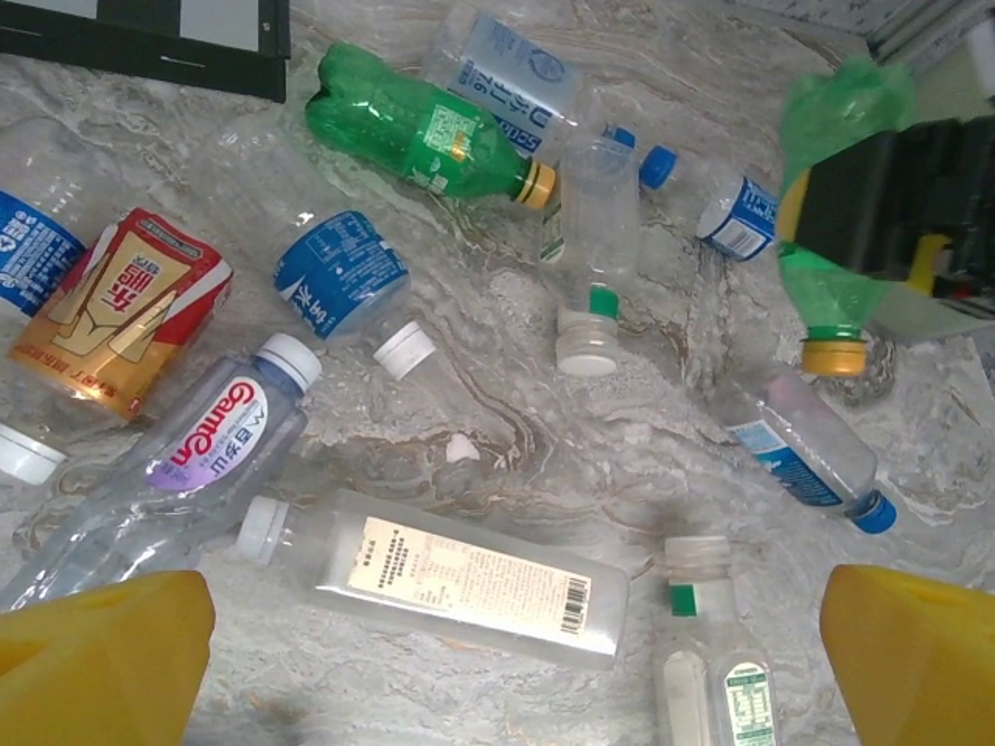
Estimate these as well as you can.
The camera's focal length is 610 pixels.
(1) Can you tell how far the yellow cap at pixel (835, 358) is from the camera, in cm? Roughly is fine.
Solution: 31 cm
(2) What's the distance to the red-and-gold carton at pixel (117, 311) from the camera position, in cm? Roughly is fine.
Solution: 27 cm
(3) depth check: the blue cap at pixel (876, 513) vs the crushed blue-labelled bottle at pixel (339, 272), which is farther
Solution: the blue cap
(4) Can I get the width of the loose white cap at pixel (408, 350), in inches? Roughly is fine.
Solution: 1 in
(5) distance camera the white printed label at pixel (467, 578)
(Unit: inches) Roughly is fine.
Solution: 12 in
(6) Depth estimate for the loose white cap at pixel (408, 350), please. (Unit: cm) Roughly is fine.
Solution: 33 cm
